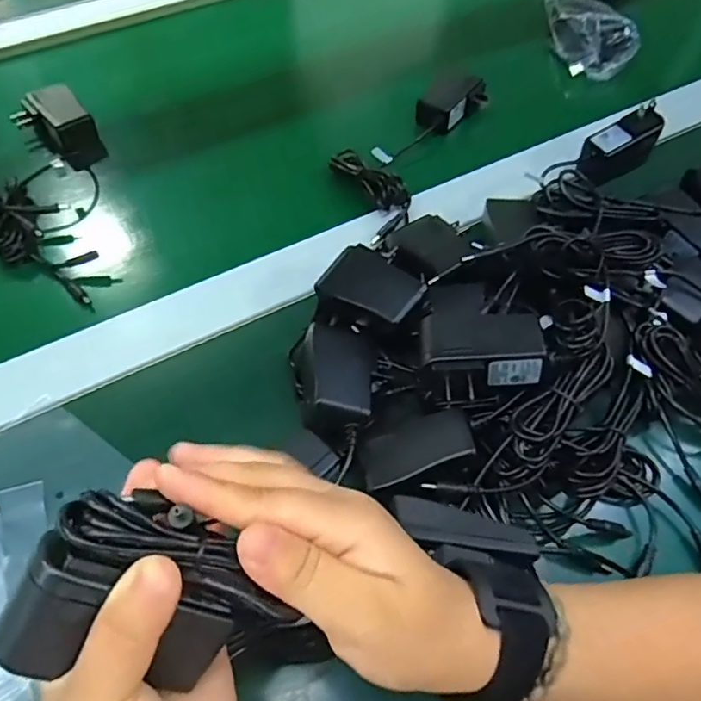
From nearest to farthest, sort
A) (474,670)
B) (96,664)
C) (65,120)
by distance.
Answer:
(96,664) < (474,670) < (65,120)

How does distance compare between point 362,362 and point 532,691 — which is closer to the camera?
point 532,691

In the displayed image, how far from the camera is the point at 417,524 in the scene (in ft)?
0.909

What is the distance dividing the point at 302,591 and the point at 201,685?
67 millimetres

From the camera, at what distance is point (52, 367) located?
1.328 ft

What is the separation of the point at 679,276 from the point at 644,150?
0.150 meters

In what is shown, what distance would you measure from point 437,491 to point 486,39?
0.798 m

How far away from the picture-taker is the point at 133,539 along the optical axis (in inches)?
7.54

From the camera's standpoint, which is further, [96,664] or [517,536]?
[517,536]

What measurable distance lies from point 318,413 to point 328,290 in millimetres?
95

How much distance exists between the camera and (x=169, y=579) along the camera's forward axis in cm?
18.8

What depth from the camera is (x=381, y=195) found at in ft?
1.613

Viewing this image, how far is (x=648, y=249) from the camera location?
1.300 ft

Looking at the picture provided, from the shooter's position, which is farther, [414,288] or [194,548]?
[414,288]

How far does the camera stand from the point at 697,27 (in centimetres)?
112.8

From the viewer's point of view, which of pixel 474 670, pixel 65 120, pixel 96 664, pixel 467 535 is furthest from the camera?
pixel 65 120

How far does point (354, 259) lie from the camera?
0.411m

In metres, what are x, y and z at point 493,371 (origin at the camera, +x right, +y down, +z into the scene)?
(0.083, 0.012, 0.346)

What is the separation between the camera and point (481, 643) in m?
0.218

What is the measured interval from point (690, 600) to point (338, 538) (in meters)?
0.182

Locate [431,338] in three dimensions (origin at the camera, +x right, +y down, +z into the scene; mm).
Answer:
(49, -7, 360)

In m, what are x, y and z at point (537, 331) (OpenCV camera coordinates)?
(0.109, -0.011, 0.348)

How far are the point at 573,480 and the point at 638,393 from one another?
80 millimetres
